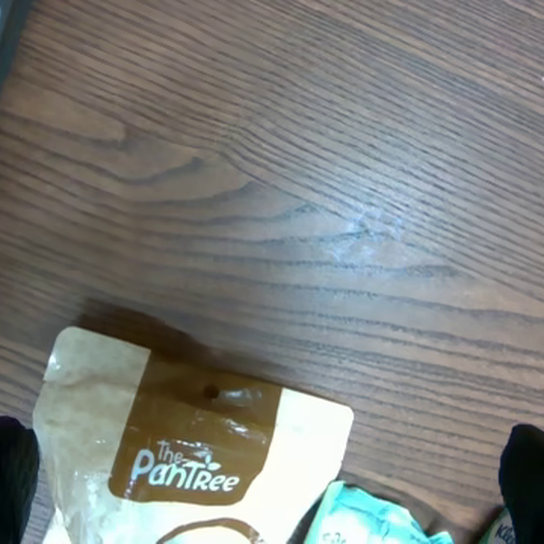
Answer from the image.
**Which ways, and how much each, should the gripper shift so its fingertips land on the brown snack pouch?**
Left by 3.2 cm, down by 10.2 cm, forward by 9.7 cm

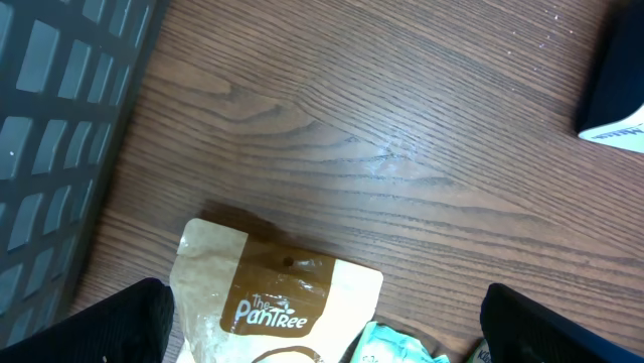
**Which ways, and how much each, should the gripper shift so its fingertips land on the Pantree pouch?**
Left by 3.2 cm, down by 10.2 cm, forward by 9.7 cm

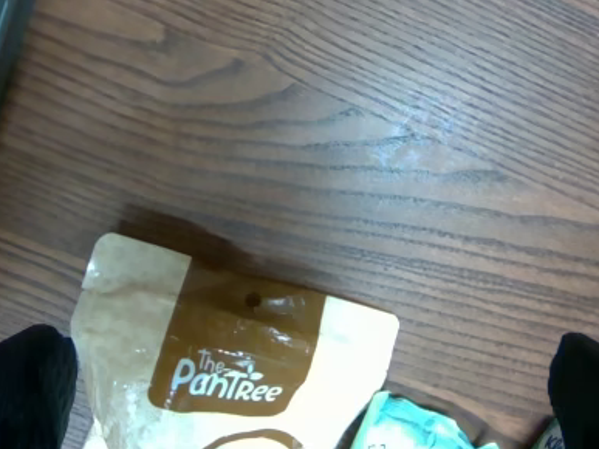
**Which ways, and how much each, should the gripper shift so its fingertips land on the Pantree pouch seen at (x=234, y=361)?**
Left by 3.2 cm, down by 10.3 cm, forward by 9.7 cm

